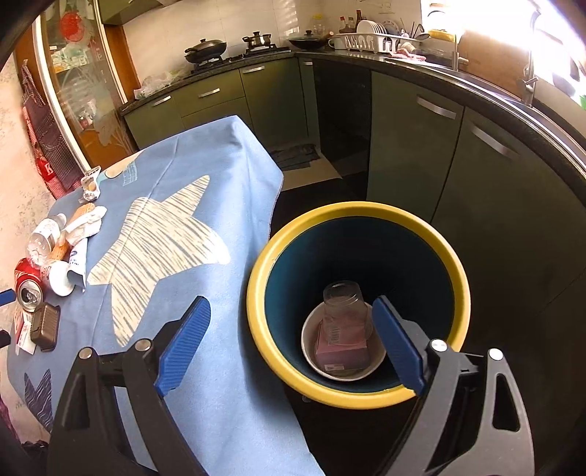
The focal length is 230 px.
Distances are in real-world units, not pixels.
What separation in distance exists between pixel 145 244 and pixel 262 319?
15.9 cm

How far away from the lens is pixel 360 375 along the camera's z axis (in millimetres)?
268

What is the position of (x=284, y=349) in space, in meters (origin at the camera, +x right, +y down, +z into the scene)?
(-0.007, 0.120, 0.225)

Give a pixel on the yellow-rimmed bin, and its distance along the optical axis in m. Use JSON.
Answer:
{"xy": [357, 397], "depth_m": 0.140}

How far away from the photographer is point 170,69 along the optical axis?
1.276 meters

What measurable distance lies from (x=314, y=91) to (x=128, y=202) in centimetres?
125.9

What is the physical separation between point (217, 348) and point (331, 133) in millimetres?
1259

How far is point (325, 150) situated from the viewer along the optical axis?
137.8cm

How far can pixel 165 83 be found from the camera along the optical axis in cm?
124.0

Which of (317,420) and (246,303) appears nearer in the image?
(246,303)

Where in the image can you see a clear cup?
[344,308]

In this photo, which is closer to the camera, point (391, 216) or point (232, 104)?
point (391, 216)

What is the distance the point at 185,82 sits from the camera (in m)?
1.088

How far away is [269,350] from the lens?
175mm

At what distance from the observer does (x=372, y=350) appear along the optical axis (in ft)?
0.960

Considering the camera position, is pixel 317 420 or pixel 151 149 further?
pixel 317 420

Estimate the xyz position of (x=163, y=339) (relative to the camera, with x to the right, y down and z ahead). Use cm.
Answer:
(-4.9, 3.9, 7.1)

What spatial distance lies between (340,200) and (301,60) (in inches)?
37.29

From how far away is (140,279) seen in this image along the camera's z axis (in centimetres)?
19.0
